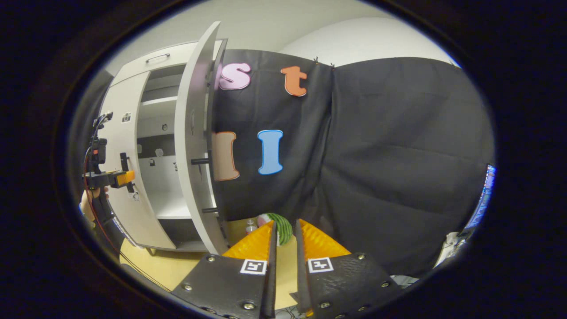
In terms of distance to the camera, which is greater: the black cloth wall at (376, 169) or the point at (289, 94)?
Probably the point at (289, 94).
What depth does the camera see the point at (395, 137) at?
The point at (395, 137) sits about 15.4 in away.
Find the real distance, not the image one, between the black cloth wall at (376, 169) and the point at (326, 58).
That's roughly 29.2 in.
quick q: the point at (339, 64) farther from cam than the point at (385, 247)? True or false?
True
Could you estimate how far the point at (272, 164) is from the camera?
The camera is 24.7 in from the point at (272, 164).
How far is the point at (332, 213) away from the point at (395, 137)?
Roughly 21.8 in in a straight line.
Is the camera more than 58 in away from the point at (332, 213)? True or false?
False
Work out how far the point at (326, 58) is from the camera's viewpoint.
That's 23.6 in.
